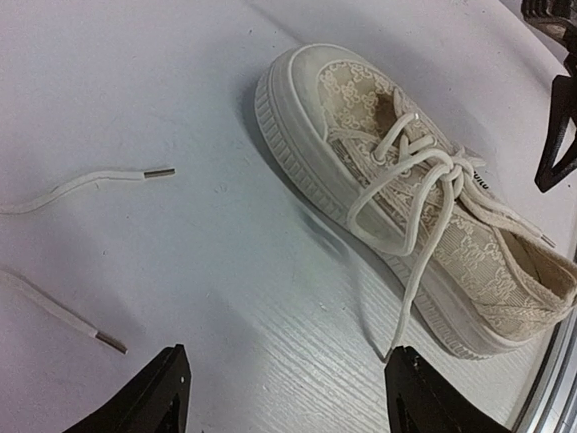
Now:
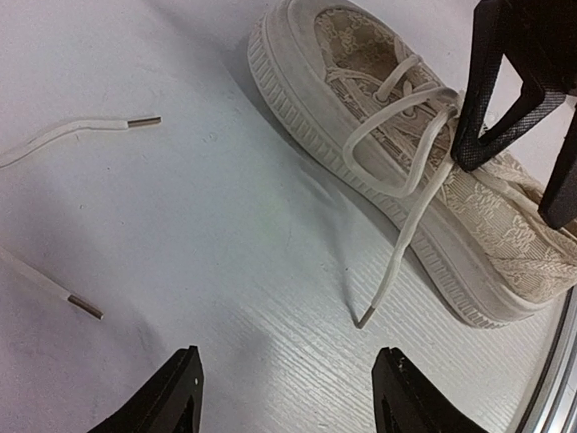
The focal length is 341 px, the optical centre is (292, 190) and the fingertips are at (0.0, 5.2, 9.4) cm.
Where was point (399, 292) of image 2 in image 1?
[391, 328]
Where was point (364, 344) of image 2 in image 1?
[358, 374]
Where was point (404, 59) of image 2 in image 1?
[402, 114]
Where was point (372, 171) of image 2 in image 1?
[374, 232]
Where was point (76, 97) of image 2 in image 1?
[94, 146]
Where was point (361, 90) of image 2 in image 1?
[360, 150]
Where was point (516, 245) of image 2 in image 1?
[497, 293]
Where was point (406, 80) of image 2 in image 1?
[403, 135]
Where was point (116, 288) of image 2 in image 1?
[139, 327]
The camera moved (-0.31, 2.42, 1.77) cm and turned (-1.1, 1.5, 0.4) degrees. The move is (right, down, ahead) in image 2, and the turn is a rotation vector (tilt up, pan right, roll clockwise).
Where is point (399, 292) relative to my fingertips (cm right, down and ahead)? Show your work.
In image 1: (391, 328)
Lens distortion: too large to triangulate
Depth by eye: about 17.8 cm
Right of the camera: about 6.0 cm
Down from the camera: about 5.7 cm
Offset = (right, down, depth) - fingertips = (6.0, 5.7, 17.8) - (0.0, 5.2, 9.4) = (6.0, 0.5, 8.4) cm
Is that point where the fingertips would close? no
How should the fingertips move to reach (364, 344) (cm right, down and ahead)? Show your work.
In image 1: (358, 374)
Lens distortion: too large to triangulate
Depth by eye: about 16.2 cm
Right of the camera: about 3.7 cm
Down from the camera: about 8.0 cm
Offset = (right, down, depth) - fingertips = (3.7, 8.0, 16.2) - (0.0, 5.2, 9.4) = (3.7, 2.8, 6.8) cm
Is that point where the fingertips would close? no
